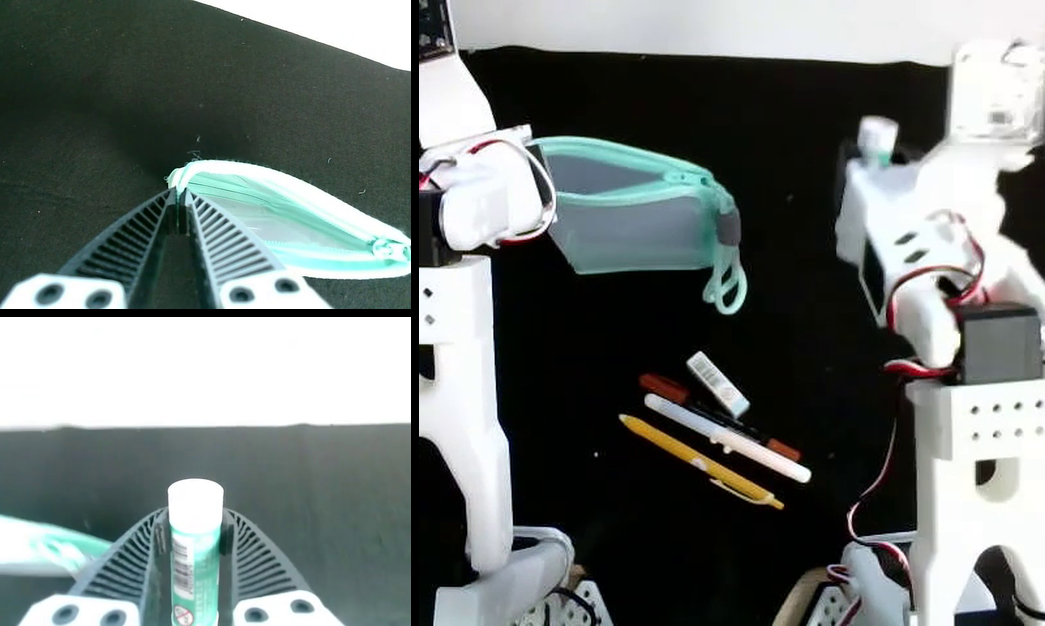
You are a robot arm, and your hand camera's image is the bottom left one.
How far is the table at (321, 465) from me, looking through this camera? Use a full sentence.
The distance from the camera to the table at (321, 465) is 44.6 cm.

Is the glue stick at (195, 555) at a shallower depth than point (141, 616)?
No.

Check whether point (196, 555) lies at a greater depth than point (46, 418).
No.

Give the depth of point (45, 421) relative to the camera. Use a full sentence.
Point (45, 421) lies at roughly 53.5 cm from the camera.

Range to point (23, 454)? Use a full sentence.
Point (23, 454) has a depth from the camera of 48.9 cm.

For this image, determine the depth of point (65, 390). Use a full sentence.
Looking through the camera, point (65, 390) is about 48.5 cm away.

Looking at this photo, what's the depth of point (156, 487)? Use a full sentence.
Point (156, 487) is at a depth of 43.4 cm.

